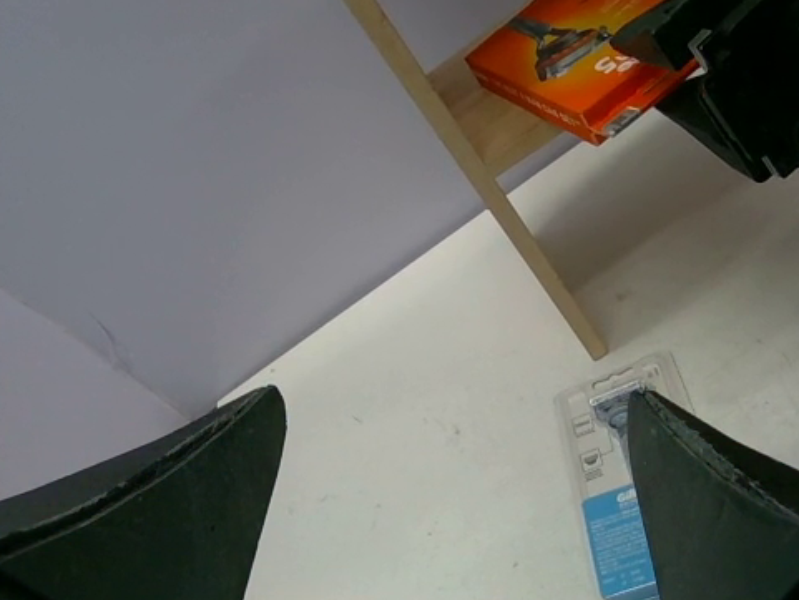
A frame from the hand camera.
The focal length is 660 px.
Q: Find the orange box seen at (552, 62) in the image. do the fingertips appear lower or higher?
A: lower
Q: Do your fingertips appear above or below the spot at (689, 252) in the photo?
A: below
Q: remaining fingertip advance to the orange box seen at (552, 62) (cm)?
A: 30.3 cm
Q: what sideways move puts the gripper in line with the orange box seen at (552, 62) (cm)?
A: 4.5 cm to the right
